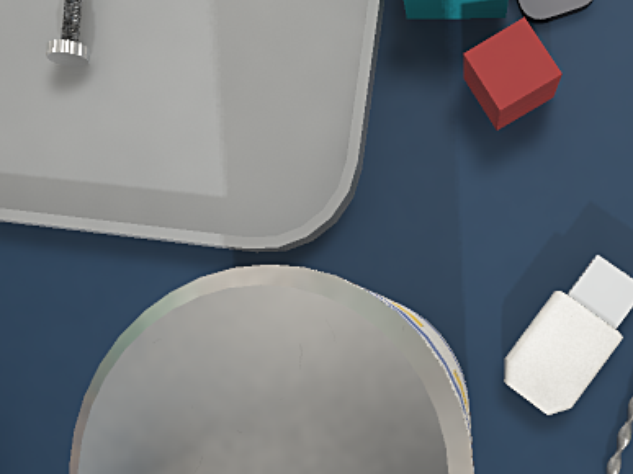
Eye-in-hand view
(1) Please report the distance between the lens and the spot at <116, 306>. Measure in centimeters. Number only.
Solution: 25.0
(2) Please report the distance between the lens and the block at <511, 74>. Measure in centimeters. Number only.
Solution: 21.0
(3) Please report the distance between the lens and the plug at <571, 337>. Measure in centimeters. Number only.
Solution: 20.7
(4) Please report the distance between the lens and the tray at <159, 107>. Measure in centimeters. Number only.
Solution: 25.4
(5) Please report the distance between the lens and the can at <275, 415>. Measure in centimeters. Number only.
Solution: 12.2
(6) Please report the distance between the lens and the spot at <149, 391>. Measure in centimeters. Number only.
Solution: 12.8
